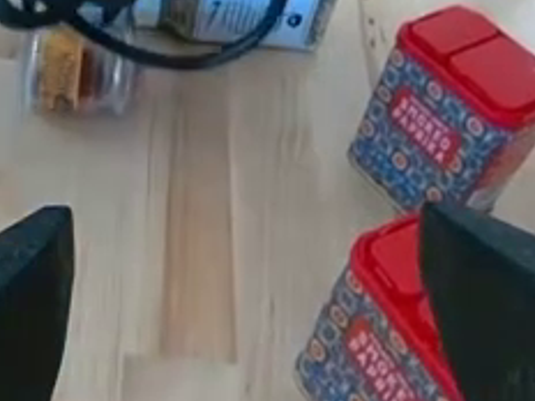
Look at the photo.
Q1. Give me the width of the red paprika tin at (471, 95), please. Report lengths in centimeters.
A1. Probably around 6.8 cm.

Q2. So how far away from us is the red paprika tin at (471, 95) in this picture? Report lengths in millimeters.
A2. 298 mm from the camera.

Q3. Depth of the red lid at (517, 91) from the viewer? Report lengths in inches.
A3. About 11.7 in from the camera.

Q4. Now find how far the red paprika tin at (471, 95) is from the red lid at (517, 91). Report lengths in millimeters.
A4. They're about 18 mm apart.

